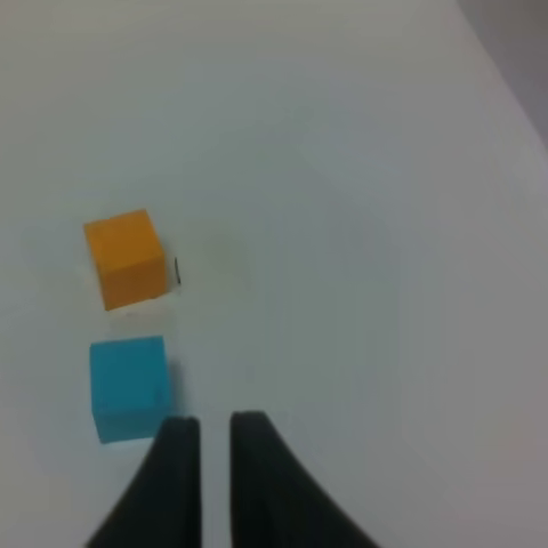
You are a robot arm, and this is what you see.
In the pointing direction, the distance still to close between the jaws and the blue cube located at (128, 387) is 0.204 m.
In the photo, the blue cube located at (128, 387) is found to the left of the gripper.
